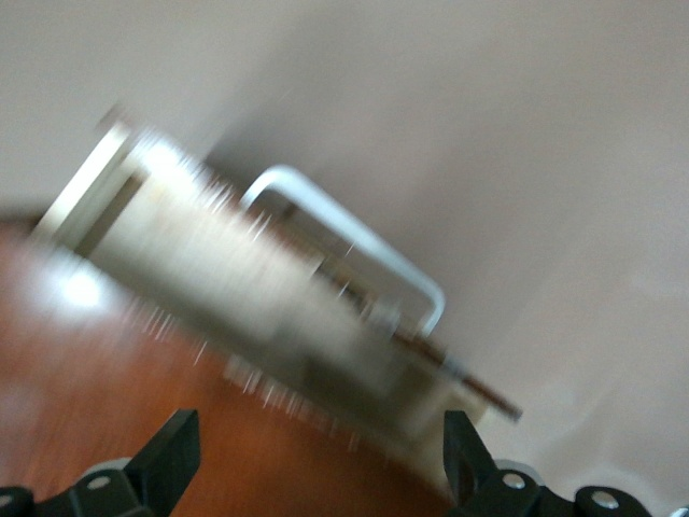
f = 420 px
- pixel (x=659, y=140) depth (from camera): 19.5 inches
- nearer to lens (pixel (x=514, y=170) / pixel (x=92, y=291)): pixel (x=92, y=291)
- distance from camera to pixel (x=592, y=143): 19.0 inches
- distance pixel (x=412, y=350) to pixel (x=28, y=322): 8.6 inches
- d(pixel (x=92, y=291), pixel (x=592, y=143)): 20.4 inches
